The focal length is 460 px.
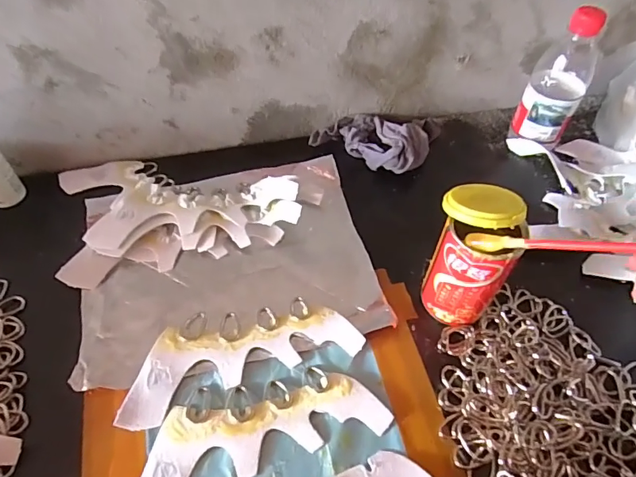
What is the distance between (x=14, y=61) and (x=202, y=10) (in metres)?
0.196

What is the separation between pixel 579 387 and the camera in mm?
402

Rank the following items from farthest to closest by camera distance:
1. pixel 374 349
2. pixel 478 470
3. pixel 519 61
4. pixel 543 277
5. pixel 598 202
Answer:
pixel 519 61 > pixel 598 202 > pixel 543 277 > pixel 374 349 > pixel 478 470

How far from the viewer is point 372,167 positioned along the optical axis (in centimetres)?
56.7

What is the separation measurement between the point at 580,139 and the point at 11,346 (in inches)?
27.46

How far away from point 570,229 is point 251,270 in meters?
0.356

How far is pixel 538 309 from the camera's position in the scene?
45.7 centimetres

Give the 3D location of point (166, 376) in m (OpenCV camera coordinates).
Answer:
(-0.135, 0.124, 0.407)

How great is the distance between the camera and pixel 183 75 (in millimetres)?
511

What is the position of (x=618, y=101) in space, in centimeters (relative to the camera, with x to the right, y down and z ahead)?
(40.4, -18.4, 61.4)

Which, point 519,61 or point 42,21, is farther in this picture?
point 519,61

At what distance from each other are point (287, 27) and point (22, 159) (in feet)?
1.150

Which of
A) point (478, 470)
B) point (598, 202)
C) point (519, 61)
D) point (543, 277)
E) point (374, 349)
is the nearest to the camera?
point (478, 470)

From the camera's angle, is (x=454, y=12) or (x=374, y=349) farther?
(x=454, y=12)

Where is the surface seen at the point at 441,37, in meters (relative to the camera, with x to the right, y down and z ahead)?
(0.148, -0.241, 0.548)

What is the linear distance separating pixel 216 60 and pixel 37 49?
176 mm

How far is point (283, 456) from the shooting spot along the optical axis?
374 millimetres

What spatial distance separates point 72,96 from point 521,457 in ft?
1.858

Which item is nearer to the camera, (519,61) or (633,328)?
(633,328)

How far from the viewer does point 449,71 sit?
589 millimetres

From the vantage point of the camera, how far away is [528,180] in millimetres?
579

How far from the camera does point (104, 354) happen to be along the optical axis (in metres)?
0.421

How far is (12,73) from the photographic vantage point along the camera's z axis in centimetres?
46.7
